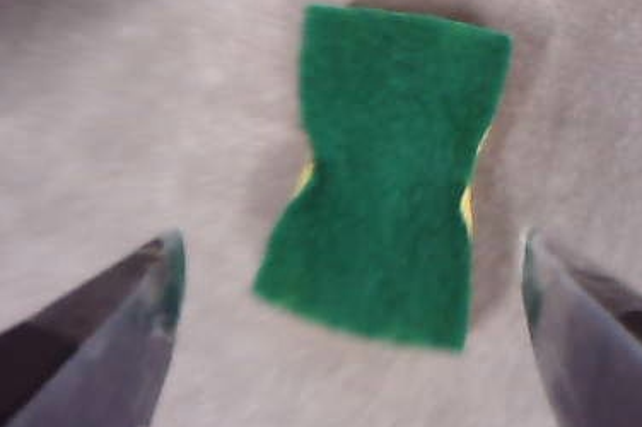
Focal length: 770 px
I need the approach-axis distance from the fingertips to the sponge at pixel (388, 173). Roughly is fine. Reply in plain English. The axial distance from the jaws to the sponge at pixel (388, 173) is 10 cm.
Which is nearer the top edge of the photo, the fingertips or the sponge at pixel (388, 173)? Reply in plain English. The sponge at pixel (388, 173) is closer to the top edge than the fingertips.
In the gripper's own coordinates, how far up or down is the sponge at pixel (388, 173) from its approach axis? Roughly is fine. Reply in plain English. The up/down move of the end effector in its own frame that lines it up with the sponge at pixel (388, 173) is 3 cm down.
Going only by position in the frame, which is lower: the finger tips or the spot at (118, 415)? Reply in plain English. In the frame, the spot at (118, 415) appears lower than the finger tips.
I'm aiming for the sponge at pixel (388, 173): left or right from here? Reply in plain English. With respect to the fingers, the sponge at pixel (388, 173) is located on the right.
